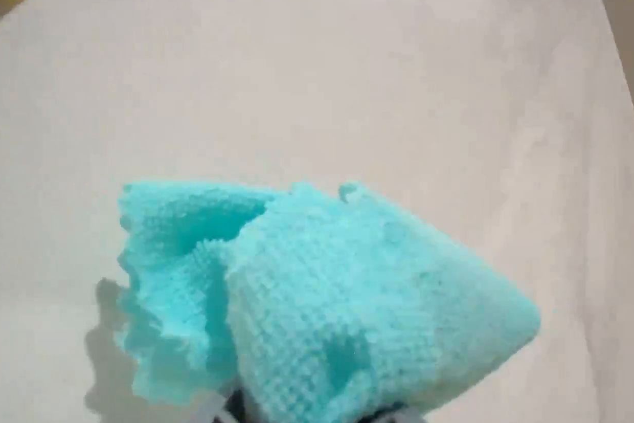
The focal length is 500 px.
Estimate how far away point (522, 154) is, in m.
0.348
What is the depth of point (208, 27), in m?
0.188
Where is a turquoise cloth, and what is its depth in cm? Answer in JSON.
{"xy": [304, 300], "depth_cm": 8.8}
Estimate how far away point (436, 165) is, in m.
0.272
